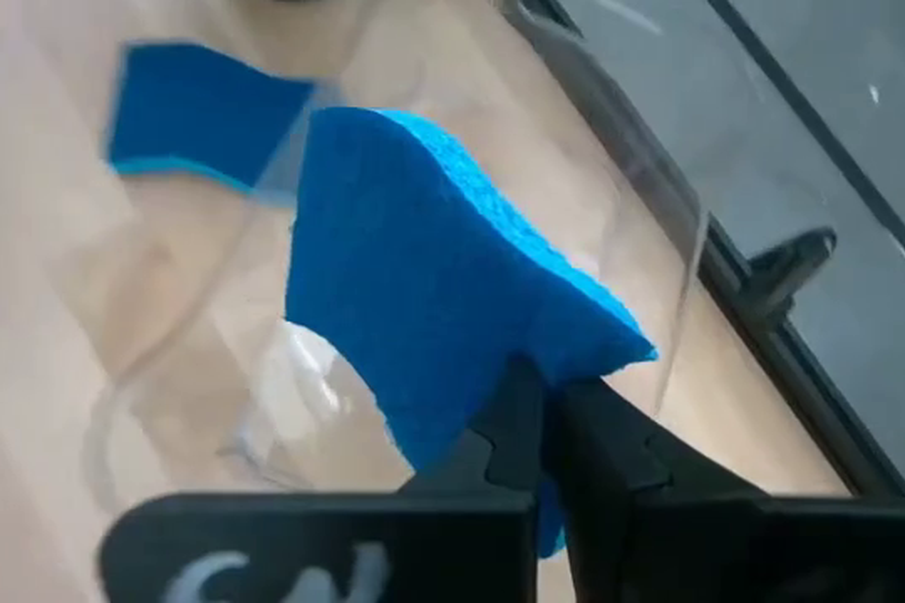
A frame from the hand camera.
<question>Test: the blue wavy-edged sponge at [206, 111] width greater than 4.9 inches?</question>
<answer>no</answer>
